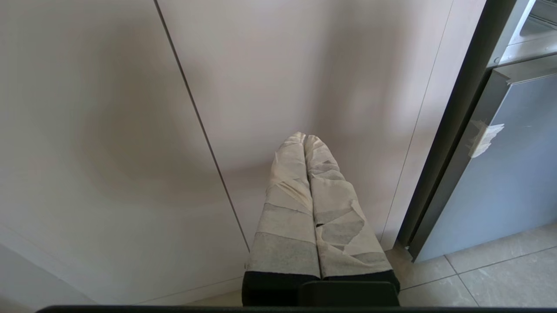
[INFO] the point at (86, 275) distance from viewpoint: 30 inches.
[INFO] distance camera to the point at (352, 99): 22 inches.
[INFO] depth at the point at (545, 276): 40 inches.
